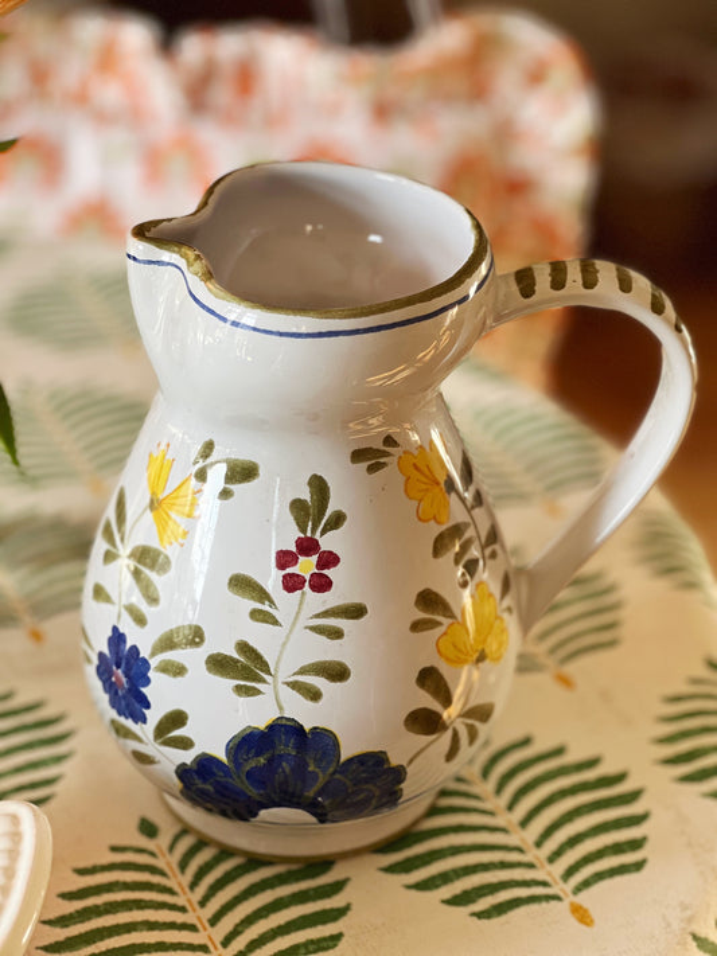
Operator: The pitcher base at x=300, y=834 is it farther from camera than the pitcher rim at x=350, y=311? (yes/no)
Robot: yes
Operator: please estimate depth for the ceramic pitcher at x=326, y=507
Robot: Depth: 50.6 centimeters.
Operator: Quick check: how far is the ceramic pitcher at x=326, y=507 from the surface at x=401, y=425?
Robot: About 3.3 centimeters apart.
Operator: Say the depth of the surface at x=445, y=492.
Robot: 52.6 centimeters or so.
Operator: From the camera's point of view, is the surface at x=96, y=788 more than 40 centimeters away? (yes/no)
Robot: yes
